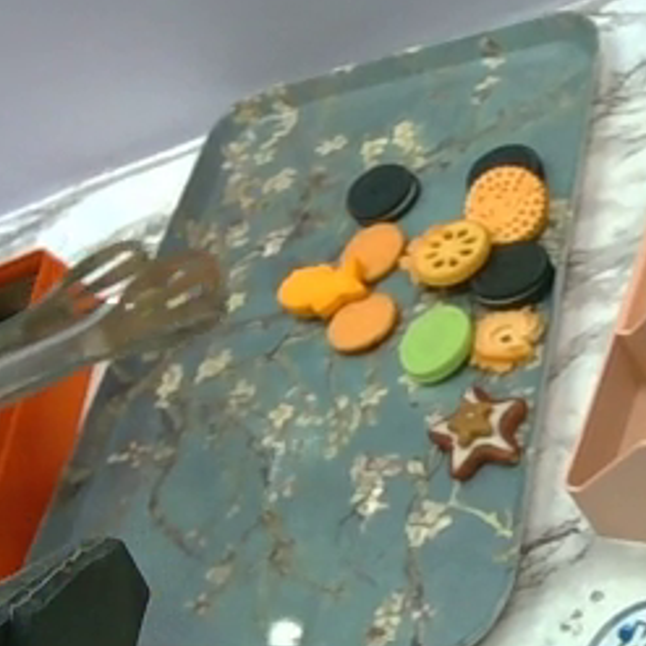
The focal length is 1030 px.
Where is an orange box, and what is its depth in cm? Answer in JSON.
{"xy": [35, 432], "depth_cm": 62.7}
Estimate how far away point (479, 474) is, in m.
0.503
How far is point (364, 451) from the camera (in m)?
0.541
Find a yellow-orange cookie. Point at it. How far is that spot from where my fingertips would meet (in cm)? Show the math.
Where the fingertips would meet: pixel (417, 561), depth ≈ 14.9 cm
Yellow-orange cookie: pixel (506, 197), depth ≈ 57.6 cm
Ahead = object depth - fingertip depth = 57.6 - 14.9 = 42.7 cm
Right of the fingertips ≈ 3.3 cm
Down from the fingertips ≈ -14.8 cm
Straight-line distance = √(ahead² + right² + down²) = √(42.7² + 3.3² + (-14.8)²) = 45.3 cm
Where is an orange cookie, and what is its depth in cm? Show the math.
Location: (359, 328)
Opposite edges: (329, 341), (395, 309)
Size in pixels = √((395 - 329)² + (341 - 309)²) = 73 px
Actual size ≈ 4.2 cm
Depth = focal length · actual size / size in pixels = 1030 · 4.2 / 73 = 59.3 cm
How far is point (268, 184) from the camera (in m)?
0.721
